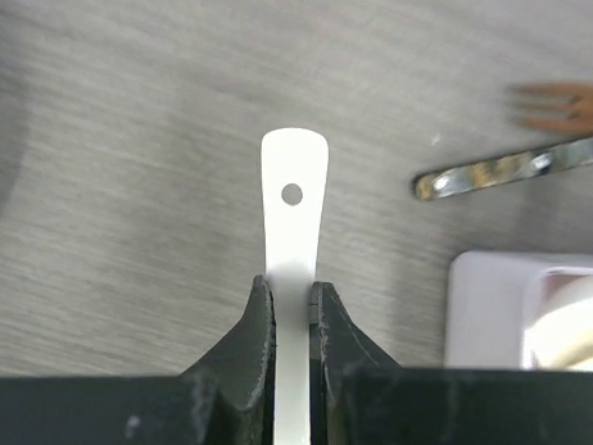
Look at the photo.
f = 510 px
Q: what is distance of the spot at pixel x=240, y=62 to the camera
Roughly is fine.
A: ~22 cm
Q: What's the depth to the spot at pixel x=535, y=216? Roughly is fine.
A: ~23 cm
Q: how far away is the spot at pixel x=167, y=172 from the camera in this shot
Roughly is fine.
A: ~22 cm
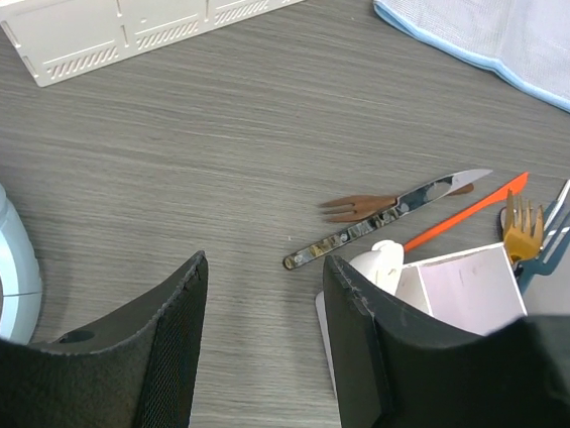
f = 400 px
Q: what is distance of the spot at pixel x=42, y=253 to the camera
Roughly is fine.
A: ~30 cm
Q: What's the depth to the spot at pixel x=357, y=119? Roughly is fine.
A: ~40 cm
Q: how far away is the spot at pixel x=278, y=256 from the camera in this shot
Roughly is fine.
A: ~34 cm
